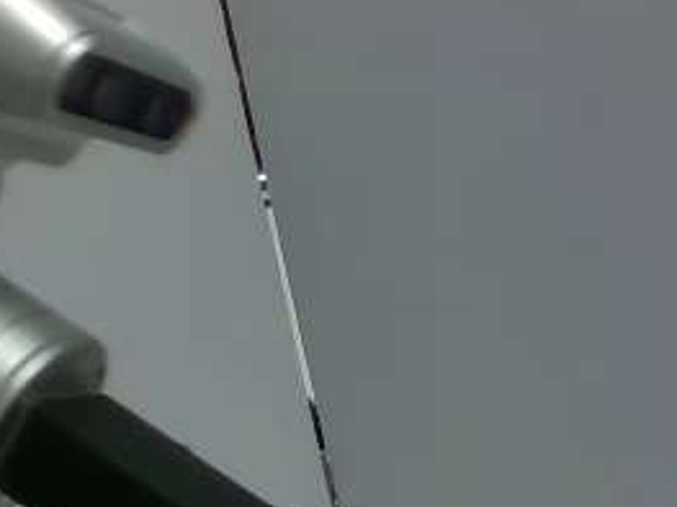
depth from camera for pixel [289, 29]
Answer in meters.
~0.940 meters
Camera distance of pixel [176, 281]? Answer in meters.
~0.934 meters
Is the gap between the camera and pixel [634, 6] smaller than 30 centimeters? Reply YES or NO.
NO
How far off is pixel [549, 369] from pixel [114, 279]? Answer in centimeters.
~27.6 centimeters
